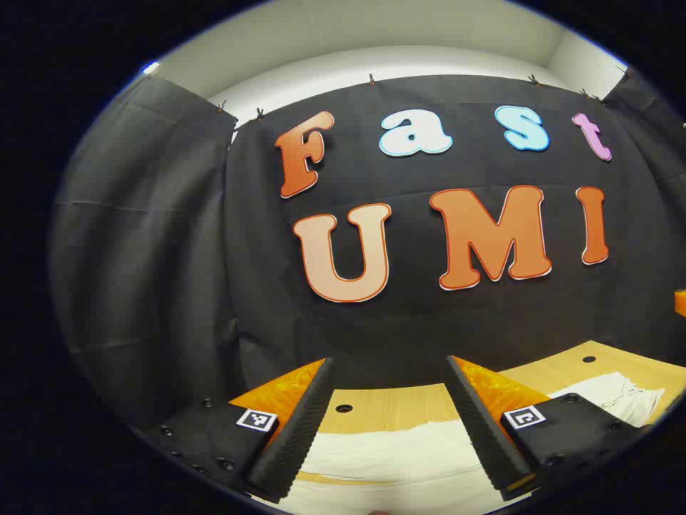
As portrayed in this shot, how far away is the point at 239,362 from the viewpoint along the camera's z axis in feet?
2.345

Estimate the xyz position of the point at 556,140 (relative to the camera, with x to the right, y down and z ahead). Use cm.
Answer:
(70.6, -48.9, 42.4)

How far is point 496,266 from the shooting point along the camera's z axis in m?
0.541

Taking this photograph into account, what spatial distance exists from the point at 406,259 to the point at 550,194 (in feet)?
1.751

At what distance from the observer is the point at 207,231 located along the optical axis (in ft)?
2.316

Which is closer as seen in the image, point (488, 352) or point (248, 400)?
point (248, 400)

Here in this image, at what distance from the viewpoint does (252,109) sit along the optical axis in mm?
802

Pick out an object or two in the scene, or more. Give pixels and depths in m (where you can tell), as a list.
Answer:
- wooden table (388,409): 0.551 m
- white trousers (394,450)

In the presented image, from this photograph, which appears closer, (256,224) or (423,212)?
(423,212)

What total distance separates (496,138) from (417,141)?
264mm

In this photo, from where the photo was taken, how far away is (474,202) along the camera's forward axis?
0.553 m

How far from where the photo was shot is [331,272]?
68.9 cm

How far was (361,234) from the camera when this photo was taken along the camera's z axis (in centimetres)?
65.6

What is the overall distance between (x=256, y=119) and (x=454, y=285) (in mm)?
1084

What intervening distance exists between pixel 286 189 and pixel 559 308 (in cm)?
100.6

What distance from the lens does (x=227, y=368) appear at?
26.12 inches

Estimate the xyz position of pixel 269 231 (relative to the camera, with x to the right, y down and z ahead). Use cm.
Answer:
(-25.5, -9.9, 74.8)
